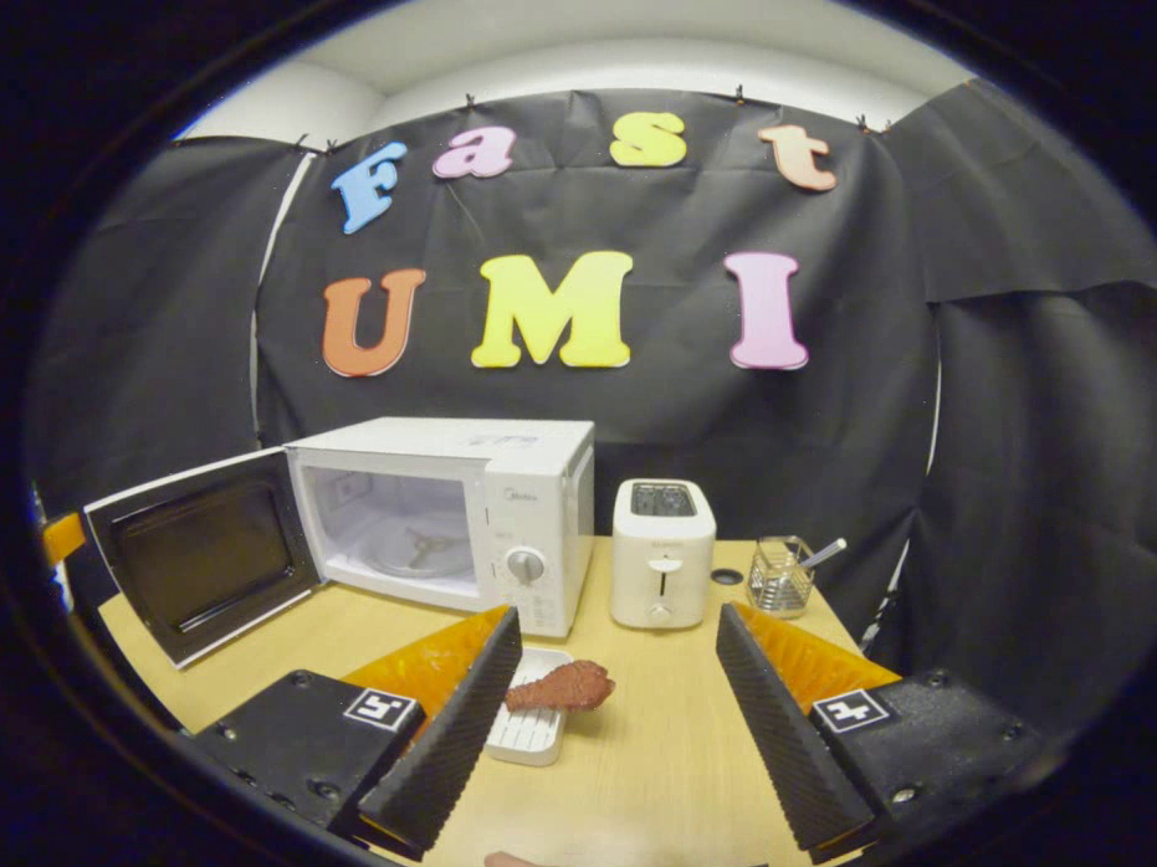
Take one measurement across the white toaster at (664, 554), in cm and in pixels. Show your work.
Physical size ≈ 12.1 cm
Edge pixels: (612, 553), (712, 556)
Apparent size = √((712 − 612)² + (556 − 553)²) = 100 px
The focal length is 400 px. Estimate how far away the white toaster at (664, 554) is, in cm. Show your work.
Depth = focal length × physical size ÷ apparent size = 400 × 12.1 ÷ 100 = 48.4 cm
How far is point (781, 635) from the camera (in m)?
0.114
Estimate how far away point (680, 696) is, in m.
0.349
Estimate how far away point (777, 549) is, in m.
0.571
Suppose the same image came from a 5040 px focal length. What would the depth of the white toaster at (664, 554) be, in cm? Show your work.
Depth = focal length × physical size ÷ apparent size = 5040 × 12.1 ÷ 100 = 609.8 cm
